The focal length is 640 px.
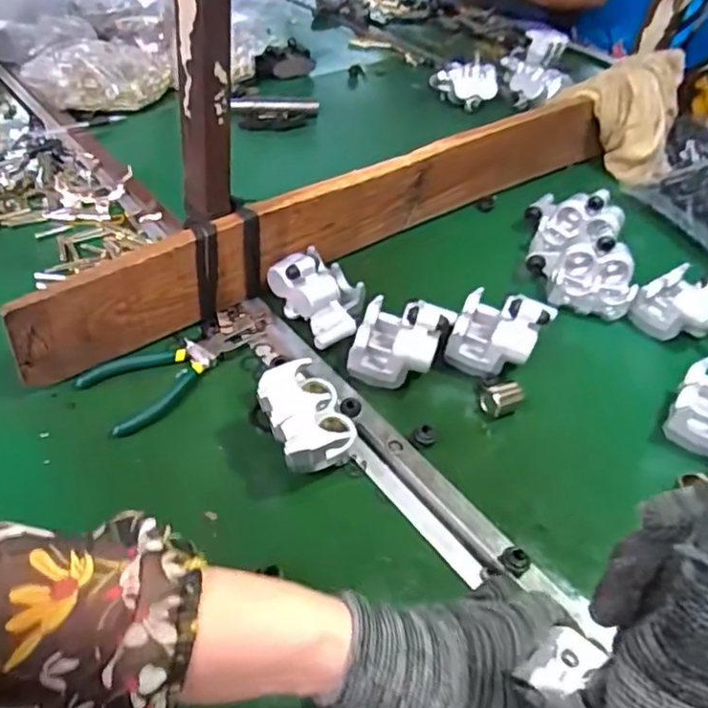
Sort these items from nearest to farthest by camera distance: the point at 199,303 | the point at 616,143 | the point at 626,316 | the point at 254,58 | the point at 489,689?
the point at 489,689 < the point at 199,303 < the point at 626,316 < the point at 616,143 < the point at 254,58

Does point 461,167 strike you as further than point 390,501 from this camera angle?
Yes

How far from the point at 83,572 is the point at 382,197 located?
19.31 inches

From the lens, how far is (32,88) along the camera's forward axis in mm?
817

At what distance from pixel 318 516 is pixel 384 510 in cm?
5.1

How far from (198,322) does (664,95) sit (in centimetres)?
68.5

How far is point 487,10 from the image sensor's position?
4.390ft

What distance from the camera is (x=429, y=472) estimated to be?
1.628 feet

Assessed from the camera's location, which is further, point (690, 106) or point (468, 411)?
point (690, 106)

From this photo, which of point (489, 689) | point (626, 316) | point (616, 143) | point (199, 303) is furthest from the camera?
point (616, 143)

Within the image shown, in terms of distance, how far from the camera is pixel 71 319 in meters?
0.478

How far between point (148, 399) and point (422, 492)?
22.8cm

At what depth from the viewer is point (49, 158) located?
0.756m

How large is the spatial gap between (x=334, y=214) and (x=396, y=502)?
287 millimetres

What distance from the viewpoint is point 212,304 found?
0.578 metres

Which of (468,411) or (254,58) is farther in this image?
(254,58)

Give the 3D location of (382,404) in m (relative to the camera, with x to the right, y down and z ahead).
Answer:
(0.023, 0.044, 0.568)

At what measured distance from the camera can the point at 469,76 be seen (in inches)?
38.42

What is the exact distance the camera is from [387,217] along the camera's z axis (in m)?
0.685

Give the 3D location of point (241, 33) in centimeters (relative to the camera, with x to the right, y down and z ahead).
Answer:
(-17.3, -48.7, 96.6)

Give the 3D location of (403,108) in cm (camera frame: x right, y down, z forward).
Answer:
(7.3, -38.7, 103.3)

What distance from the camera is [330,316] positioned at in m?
0.569

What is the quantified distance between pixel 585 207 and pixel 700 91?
0.373 meters
